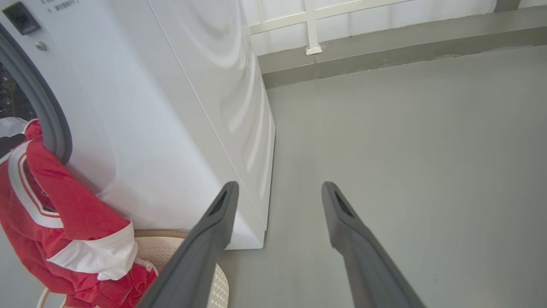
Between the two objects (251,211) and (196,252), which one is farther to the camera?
(251,211)

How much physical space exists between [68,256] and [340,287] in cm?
45.7

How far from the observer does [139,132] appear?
234 mm

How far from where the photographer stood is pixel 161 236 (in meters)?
0.392

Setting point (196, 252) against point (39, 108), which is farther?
point (39, 108)

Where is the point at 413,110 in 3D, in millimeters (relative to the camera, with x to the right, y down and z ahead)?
(469, -203, 705)

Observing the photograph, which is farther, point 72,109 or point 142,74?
point 72,109

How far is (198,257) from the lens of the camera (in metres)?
0.069

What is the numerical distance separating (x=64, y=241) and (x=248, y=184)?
29.7 cm

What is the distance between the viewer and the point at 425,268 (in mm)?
384

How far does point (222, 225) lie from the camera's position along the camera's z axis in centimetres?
8.5

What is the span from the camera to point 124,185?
305 mm

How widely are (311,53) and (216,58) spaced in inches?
34.05

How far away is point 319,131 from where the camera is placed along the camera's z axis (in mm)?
742

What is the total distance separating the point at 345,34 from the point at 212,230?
136.3 cm

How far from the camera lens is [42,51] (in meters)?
0.190

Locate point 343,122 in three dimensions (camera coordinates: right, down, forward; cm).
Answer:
(24.6, -17.1, 74.7)

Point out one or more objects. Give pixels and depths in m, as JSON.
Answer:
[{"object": "low grey ledge", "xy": [384, 47], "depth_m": 0.930}, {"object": "white wall", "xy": [406, 13], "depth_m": 1.034}, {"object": "white upright bar", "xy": [310, 25], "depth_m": 0.974}]
